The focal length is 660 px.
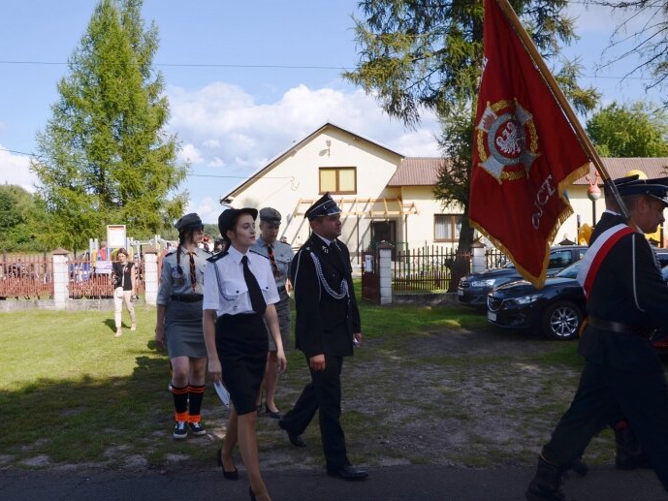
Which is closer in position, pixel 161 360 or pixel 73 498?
pixel 73 498

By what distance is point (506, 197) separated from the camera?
15.5ft

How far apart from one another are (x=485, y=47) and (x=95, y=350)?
9.18m

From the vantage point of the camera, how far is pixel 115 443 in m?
5.98

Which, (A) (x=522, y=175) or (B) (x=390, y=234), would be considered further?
(B) (x=390, y=234)

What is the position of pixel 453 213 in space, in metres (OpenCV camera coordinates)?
(6.19, -1.91, 34.01)

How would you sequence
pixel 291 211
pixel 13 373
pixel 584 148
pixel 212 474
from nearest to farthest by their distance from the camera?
pixel 584 148 → pixel 212 474 → pixel 13 373 → pixel 291 211

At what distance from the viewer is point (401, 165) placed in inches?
1471

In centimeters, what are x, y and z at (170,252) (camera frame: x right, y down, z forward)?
(-158, 2, 639)

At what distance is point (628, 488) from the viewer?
452 centimetres

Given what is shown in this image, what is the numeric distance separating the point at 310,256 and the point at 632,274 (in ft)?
7.50

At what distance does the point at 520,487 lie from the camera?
15.2 feet

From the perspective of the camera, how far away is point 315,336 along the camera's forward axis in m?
4.86

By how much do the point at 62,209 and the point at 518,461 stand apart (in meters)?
29.9

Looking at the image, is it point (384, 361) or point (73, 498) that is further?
point (384, 361)

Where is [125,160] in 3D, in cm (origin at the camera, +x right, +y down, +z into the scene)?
(-996, -431, 3159)

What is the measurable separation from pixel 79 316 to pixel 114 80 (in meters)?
17.2

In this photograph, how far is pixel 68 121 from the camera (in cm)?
3088

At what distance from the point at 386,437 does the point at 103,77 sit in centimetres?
2919

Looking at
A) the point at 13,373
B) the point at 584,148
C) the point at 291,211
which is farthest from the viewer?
the point at 291,211

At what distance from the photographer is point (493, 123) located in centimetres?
469

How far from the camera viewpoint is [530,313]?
11318 mm

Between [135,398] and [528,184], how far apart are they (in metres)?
5.29
